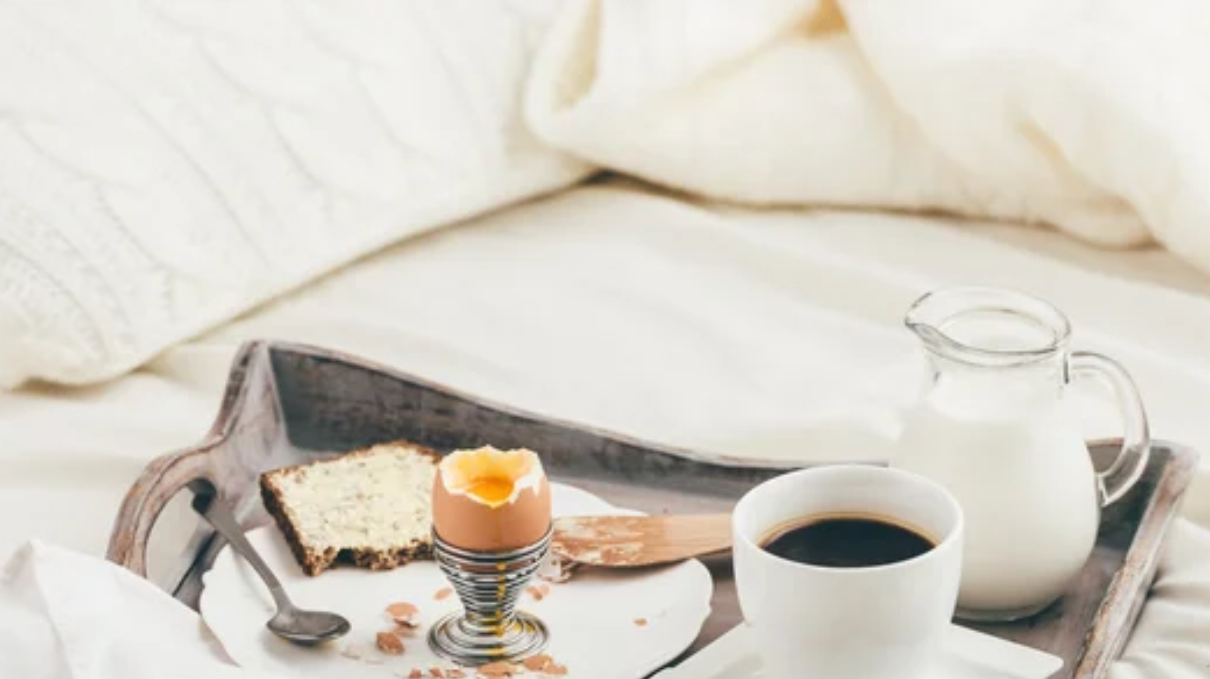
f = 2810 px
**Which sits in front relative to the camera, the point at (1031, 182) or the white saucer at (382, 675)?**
the white saucer at (382, 675)

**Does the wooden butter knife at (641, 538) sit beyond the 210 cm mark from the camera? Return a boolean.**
false

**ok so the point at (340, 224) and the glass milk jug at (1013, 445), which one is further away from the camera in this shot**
the point at (340, 224)

